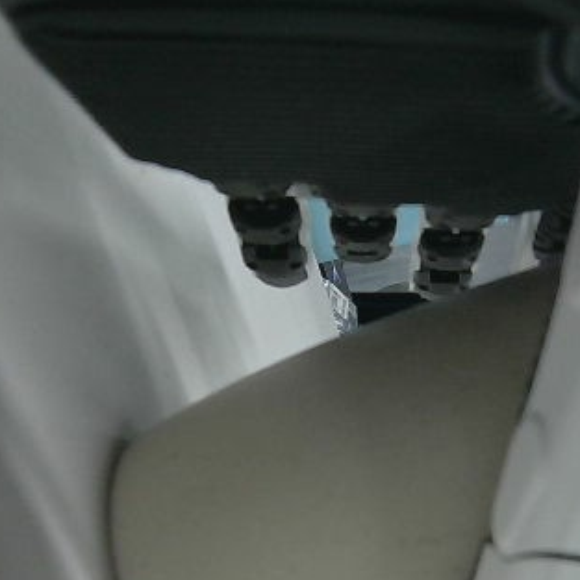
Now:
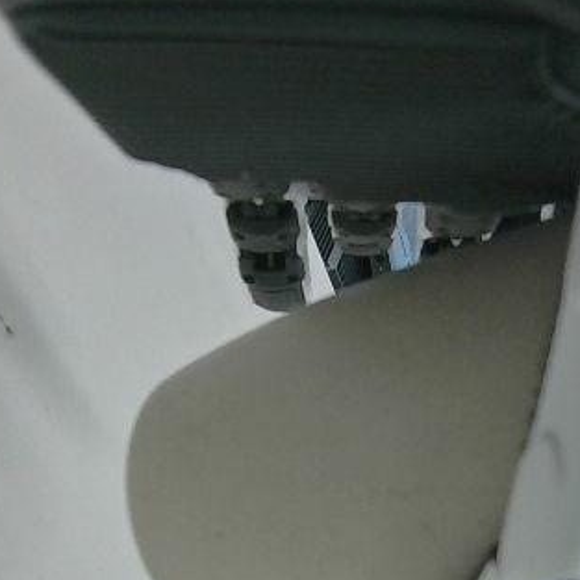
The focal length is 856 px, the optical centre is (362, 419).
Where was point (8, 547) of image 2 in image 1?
out of view
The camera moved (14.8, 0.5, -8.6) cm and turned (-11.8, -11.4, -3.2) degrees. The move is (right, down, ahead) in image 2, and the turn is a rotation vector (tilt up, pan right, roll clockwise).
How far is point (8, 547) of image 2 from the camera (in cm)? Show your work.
Match in image 1: out of view, so can't triangulate
Depth by eye ≈ 31.0 cm
